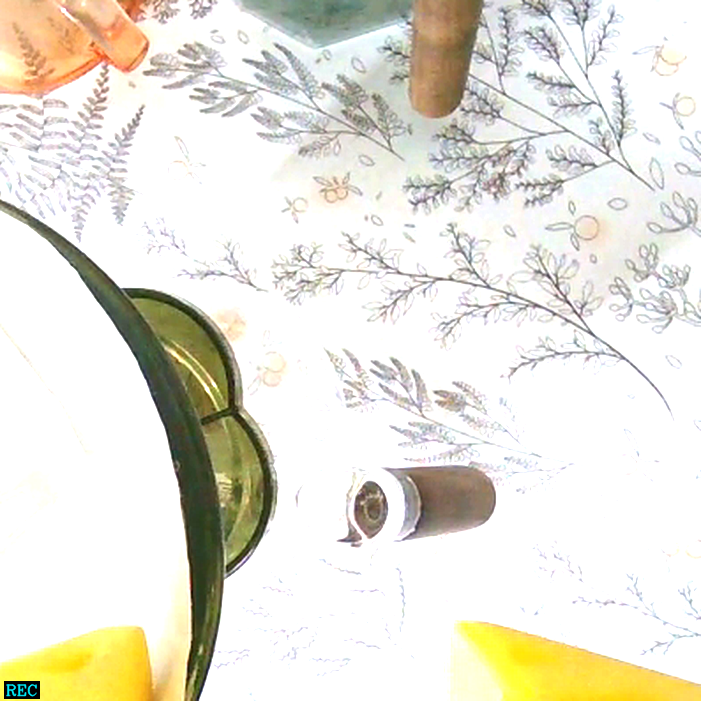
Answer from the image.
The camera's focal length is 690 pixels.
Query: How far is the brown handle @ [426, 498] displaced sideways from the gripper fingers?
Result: Right by 1.4 inches.
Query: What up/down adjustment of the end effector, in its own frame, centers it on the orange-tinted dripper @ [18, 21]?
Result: Up by 3.6 inches.
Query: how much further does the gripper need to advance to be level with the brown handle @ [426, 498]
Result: ~3.4 inches.
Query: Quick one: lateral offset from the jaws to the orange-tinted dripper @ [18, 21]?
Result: Left by 4.4 inches.
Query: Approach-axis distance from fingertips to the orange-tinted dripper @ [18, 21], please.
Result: ~10.1 inches.
